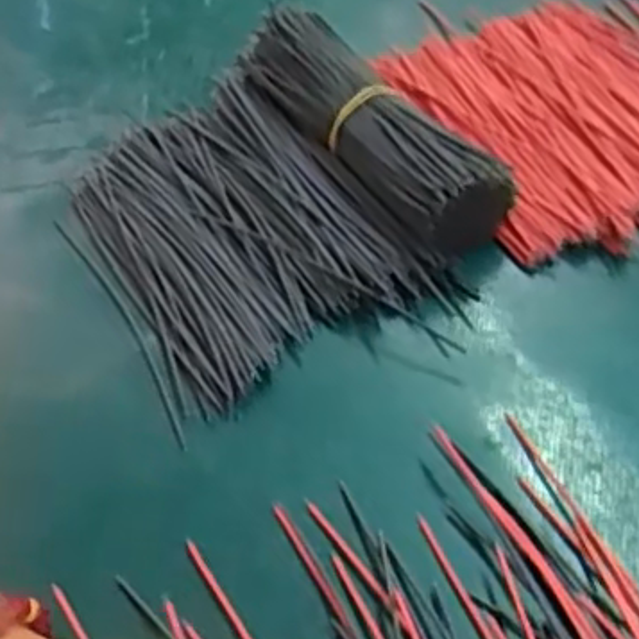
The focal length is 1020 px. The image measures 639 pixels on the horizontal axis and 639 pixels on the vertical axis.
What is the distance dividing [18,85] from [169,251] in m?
0.129

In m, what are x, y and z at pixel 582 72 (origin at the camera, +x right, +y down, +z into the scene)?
(0.103, -0.096, 0.406)

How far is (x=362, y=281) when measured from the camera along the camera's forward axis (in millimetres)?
339

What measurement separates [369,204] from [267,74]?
0.076 m

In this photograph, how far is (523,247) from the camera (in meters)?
0.357

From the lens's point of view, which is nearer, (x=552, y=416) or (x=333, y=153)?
(x=552, y=416)

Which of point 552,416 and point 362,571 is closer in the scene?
point 362,571

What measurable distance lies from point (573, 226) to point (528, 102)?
0.064m

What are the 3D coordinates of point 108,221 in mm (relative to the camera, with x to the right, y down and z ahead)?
(-77, -36, 372)

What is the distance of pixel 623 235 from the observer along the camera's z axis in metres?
0.357

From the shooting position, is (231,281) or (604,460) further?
(231,281)

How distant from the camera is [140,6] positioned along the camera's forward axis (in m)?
0.462

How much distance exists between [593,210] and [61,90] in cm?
22.2

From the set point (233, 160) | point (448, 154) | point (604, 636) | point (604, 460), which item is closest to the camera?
point (604, 636)

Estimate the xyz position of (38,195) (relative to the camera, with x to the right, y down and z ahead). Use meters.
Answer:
(-0.107, -0.047, 0.384)

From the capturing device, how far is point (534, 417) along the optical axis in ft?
1.045

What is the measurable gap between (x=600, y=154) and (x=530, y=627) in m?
0.180

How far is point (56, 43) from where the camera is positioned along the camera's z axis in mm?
448

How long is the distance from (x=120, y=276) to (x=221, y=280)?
38mm

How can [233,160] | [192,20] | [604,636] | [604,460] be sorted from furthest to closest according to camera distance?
[192,20]
[233,160]
[604,460]
[604,636]

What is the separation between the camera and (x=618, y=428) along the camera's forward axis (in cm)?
31.4

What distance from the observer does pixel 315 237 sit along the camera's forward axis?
0.351m

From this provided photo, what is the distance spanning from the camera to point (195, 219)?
0.364m
